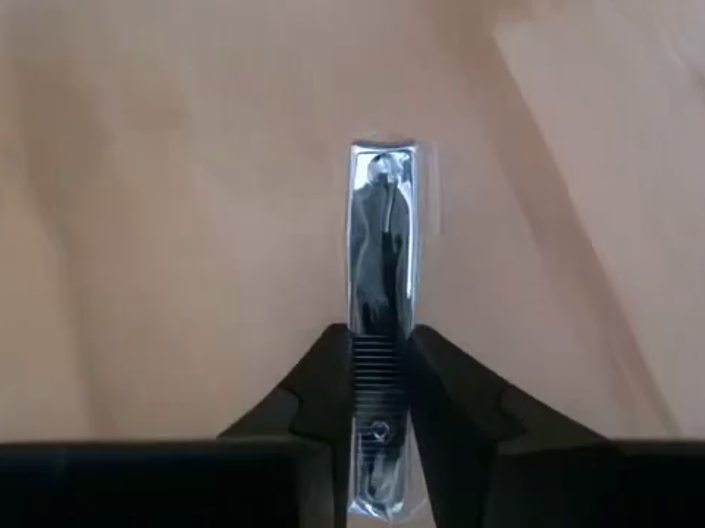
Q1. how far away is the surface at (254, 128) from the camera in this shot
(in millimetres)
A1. Close to 132 millimetres.

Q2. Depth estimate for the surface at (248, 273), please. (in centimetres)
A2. Around 12.4 centimetres.

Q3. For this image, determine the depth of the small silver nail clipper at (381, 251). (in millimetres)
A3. Roughly 113 millimetres.

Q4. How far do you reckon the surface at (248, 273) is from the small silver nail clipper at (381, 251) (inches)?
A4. That's roughly 1.4 inches.

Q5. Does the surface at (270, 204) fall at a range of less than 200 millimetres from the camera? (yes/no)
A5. yes

